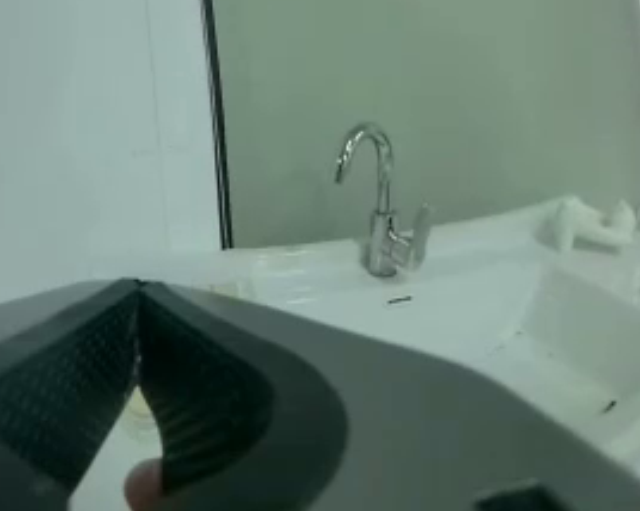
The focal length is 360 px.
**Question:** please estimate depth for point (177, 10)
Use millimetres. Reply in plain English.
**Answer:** That's 478 millimetres.

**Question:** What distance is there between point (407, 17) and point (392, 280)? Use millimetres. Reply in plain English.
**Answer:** Somewhere around 586 millimetres.

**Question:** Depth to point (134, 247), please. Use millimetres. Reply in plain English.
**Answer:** Maybe 622 millimetres.

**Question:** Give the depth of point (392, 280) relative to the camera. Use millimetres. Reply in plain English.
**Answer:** Estimated at 673 millimetres.

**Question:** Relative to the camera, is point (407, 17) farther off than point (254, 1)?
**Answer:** Yes

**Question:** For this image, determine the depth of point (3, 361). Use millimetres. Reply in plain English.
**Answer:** Maybe 51 millimetres.

